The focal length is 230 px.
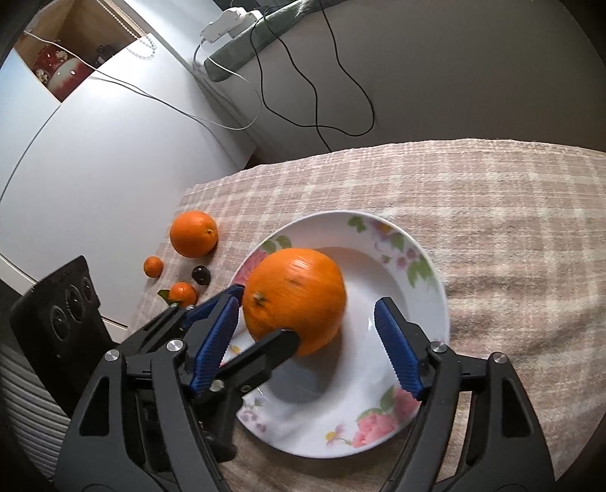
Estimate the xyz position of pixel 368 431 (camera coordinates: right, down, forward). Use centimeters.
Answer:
(3.6, 10.8, 9.4)

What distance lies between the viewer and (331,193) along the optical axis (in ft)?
0.787

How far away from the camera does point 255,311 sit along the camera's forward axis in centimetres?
12.3

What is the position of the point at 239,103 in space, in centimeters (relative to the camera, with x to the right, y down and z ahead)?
(-17.9, -37.0, 54.3)

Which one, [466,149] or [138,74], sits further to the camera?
[138,74]

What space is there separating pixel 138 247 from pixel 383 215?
47.9cm

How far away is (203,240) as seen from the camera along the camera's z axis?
27.8 cm

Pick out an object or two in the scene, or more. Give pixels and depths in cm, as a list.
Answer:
- white floral plate (417, 273): 12.9 cm

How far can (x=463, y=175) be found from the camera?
0.169m

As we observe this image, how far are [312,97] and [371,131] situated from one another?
6.64 inches

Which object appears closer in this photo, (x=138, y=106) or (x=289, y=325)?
(x=289, y=325)

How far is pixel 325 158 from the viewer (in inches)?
10.86

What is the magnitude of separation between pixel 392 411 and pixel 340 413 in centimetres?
3.8

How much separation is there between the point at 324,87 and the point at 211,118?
32.1cm

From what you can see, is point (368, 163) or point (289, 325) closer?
point (289, 325)

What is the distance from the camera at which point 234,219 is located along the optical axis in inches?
12.20

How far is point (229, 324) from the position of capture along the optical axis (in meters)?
0.101

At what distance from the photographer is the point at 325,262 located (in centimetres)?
13.4
